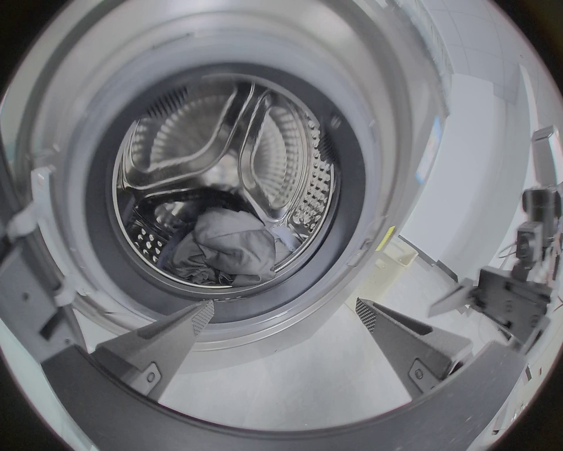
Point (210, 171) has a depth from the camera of 32.7 cm.
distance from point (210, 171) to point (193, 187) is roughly 6.0 cm
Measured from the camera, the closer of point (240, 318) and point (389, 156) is point (389, 156).
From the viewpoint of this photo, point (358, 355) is 45.2 cm away.
